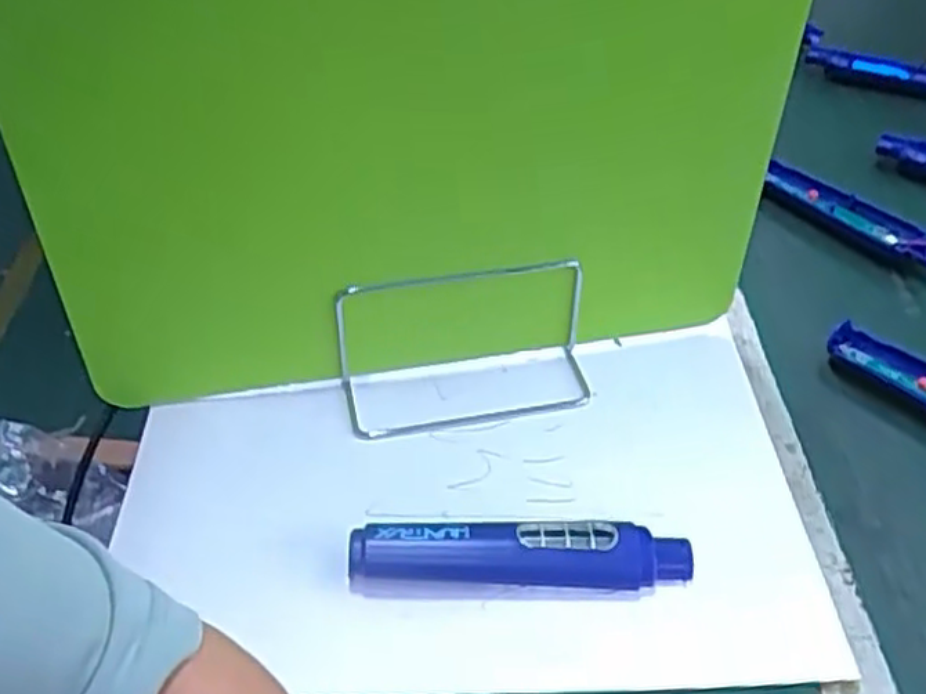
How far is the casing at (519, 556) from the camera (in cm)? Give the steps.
Edges: (347, 556), (693, 556)
Actual size ≈ 17.8 cm
Size in pixels = 693 − 347 = 346 px
Focal length ≈ 920 px
Distance = focal length × actual size / size in pixels = 920 × 17.8 / 346 = 47.3 cm
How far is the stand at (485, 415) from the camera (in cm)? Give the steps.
Edges: (338, 365), (577, 337)
Actual size ≈ 14.5 cm
Size in pixels = √((577 − 338)² + (365 − 337)²) = 241 px
Distance = focal length × actual size / size in pixels = 920 × 14.5 / 241 = 55.4 cm
